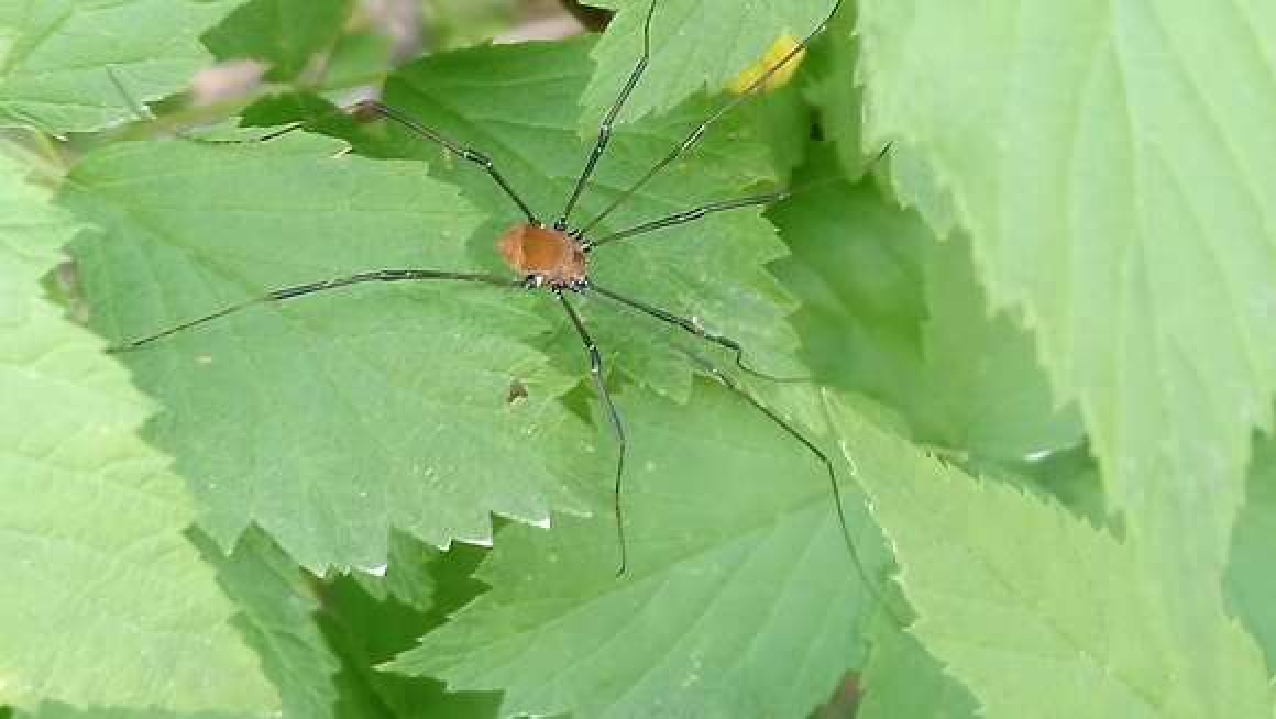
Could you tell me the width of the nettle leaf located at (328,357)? Maybe 3cm.
